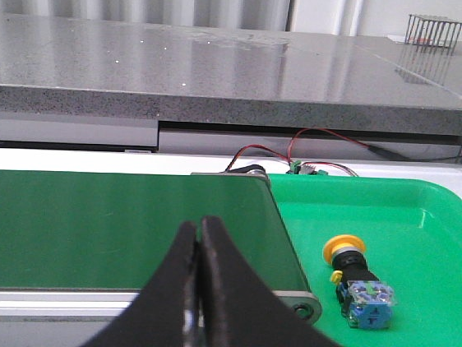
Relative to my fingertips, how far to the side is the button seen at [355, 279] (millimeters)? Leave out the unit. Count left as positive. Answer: -121
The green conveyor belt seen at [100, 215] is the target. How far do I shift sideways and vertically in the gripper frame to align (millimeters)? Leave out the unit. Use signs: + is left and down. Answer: [76, 92]
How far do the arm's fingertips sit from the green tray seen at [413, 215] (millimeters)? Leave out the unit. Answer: 395
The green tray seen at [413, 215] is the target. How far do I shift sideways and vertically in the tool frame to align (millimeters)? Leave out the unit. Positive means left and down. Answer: [-231, 158]
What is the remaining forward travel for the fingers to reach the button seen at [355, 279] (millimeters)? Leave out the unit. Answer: 157
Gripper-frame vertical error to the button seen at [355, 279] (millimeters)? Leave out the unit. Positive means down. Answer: 141
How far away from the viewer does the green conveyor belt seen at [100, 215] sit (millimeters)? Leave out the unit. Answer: 311
